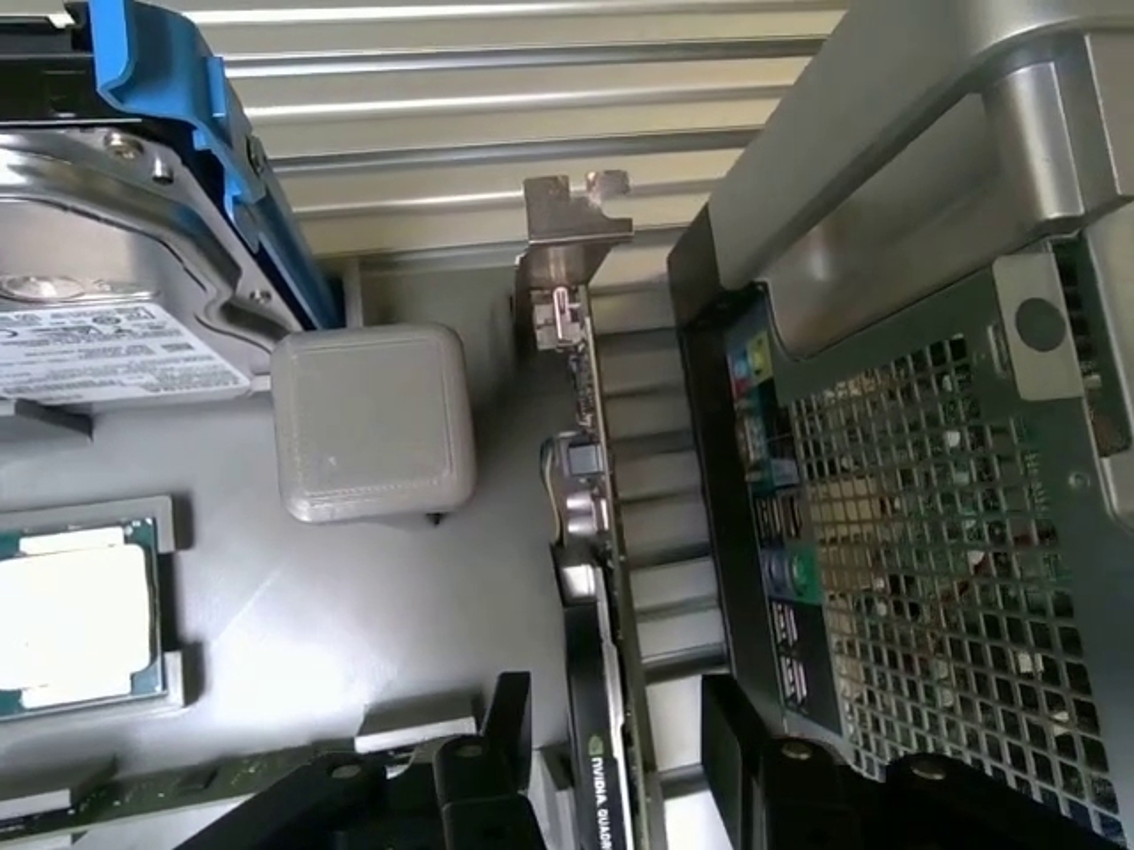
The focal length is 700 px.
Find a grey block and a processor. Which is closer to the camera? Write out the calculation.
Grey block: pixel (374, 427), depth ≈ 10.1 cm
Processor: pixel (71, 611), depth ≈ 20.4 cm
Depths: 10.1 < 20.4
Answer: grey block
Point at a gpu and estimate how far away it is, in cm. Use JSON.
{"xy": [594, 533], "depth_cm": 16.6}
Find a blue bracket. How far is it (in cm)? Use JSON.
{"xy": [156, 71], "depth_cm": 9.1}
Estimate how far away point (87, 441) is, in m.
0.224
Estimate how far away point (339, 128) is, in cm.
25.7
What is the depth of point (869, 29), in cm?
12.9
